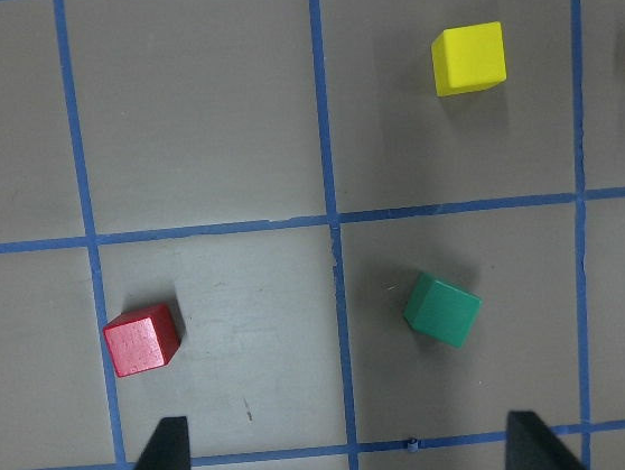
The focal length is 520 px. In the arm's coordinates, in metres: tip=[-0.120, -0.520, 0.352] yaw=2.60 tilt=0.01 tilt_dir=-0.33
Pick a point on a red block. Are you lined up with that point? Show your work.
Red block: pixel (141, 338)
Going straight down, the gripper lands at: (320, 257)
Gap right in the image ≈ -0.167 m
Gap up in the image ≈ -0.066 m
Image right, in the arm's axes = (cos(yaw), sin(yaw)) = (cos(2.60), sin(2.60)) = (-0.857, 0.516)
Image up, in the arm's axes = (-sin(yaw), cos(yaw)) = (-0.516, -0.857)
Move = gap right · image right + gap up · image up = -0.167 · (-0.857, 0.516) + (-0.066) · (-0.516, -0.857) = (0.177, -0.030) m
New position = tip + move = (-0.120, -0.520) + (0.177, -0.030) = (0.057, -0.550) m
Distance to move = √(0.177² + (-0.030)²) = 0.180 m
Lined up (within 0.02 m)? 0.180 ≥ 0.02, so no
